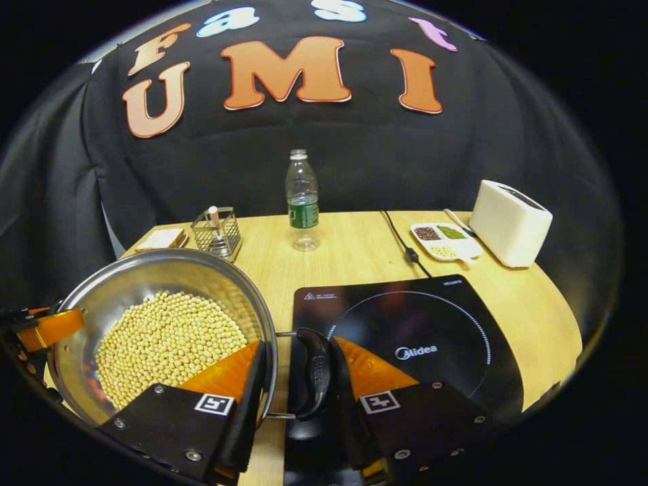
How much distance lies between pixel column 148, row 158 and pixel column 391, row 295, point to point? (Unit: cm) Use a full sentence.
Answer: In the real scene, pixel column 148, row 158 and pixel column 391, row 295 are separated by 84.3 cm, point to point.
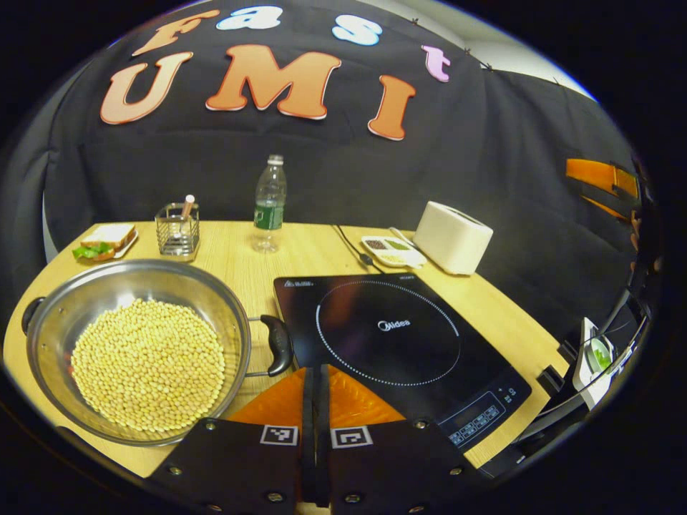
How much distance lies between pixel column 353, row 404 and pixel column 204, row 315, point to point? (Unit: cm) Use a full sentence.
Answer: In the real scene, pixel column 353, row 404 and pixel column 204, row 315 are separated by 23.6 cm, point to point.
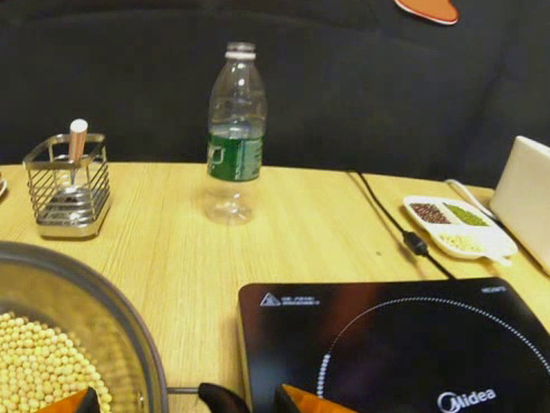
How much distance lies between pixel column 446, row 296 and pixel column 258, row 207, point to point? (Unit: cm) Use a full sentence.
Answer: In the real scene, pixel column 446, row 296 and pixel column 258, row 207 are separated by 27.8 cm, point to point.
